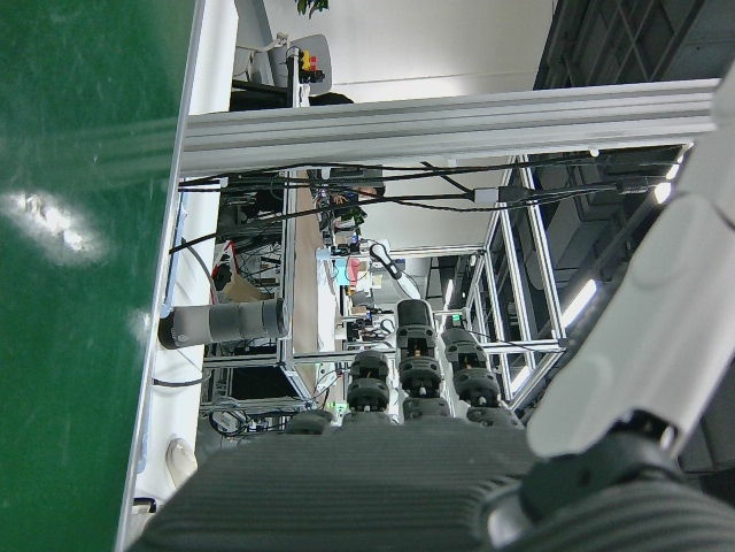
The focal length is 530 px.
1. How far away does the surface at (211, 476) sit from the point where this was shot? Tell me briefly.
About 0.080 meters from the camera.
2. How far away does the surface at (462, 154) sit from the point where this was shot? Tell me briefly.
About 0.538 meters from the camera.
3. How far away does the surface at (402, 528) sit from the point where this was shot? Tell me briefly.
About 0.067 meters from the camera.
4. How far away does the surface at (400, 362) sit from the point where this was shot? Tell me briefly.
About 0.202 meters from the camera.
